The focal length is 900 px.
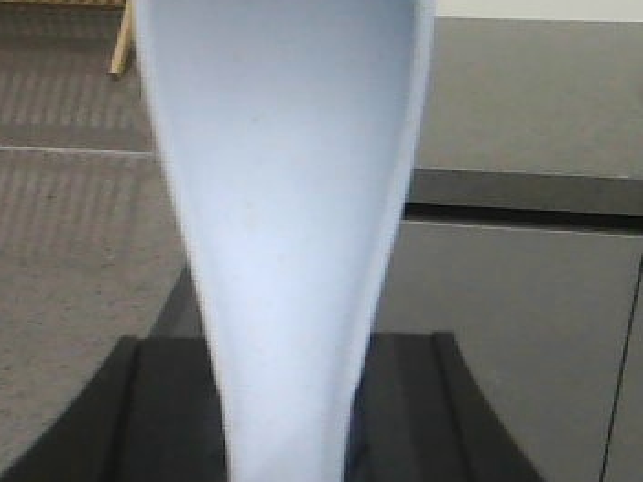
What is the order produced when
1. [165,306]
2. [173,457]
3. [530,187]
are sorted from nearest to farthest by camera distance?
[173,457] → [165,306] → [530,187]

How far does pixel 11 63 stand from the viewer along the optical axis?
45.08 inches

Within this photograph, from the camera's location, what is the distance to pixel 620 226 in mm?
898

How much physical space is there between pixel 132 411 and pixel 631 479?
103.0 centimetres

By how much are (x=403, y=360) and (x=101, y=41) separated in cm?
120.2

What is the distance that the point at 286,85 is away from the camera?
11.7 centimetres

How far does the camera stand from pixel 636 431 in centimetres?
100.5

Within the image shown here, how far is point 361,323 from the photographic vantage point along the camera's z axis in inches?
4.26

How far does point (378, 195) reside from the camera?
11.4cm

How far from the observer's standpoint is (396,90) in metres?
0.114

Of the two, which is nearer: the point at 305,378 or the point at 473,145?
the point at 305,378

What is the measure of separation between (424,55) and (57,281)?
638 mm

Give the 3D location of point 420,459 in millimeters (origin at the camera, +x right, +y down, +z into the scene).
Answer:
(10, 22, 93)

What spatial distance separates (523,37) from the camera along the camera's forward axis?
4.174ft

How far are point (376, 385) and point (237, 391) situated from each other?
0.016 m

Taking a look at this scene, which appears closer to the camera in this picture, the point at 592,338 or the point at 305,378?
the point at 305,378

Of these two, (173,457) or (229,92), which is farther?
(229,92)

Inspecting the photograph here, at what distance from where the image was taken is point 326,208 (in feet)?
0.378

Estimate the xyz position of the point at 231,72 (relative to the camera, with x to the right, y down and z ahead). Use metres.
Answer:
(-0.012, -0.022, 0.117)

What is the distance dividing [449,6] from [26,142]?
28.48 inches

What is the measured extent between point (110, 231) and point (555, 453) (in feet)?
1.840

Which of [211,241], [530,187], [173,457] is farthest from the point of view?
[530,187]

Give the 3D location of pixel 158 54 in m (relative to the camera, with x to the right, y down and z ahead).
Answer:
(-0.021, -0.024, 0.116)
